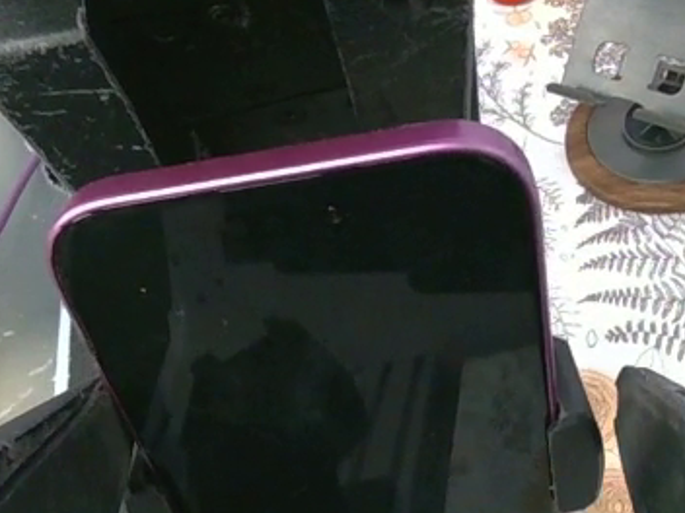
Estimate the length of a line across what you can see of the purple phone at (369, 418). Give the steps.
True size ≈ 6.8 cm
Endpoints: (138, 444), (554, 398)
Size in pixels = √((554 − 138)² + (444 − 398)²) = 419 px
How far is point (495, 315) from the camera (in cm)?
12.4
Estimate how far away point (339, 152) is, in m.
0.110
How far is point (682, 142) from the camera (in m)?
0.411
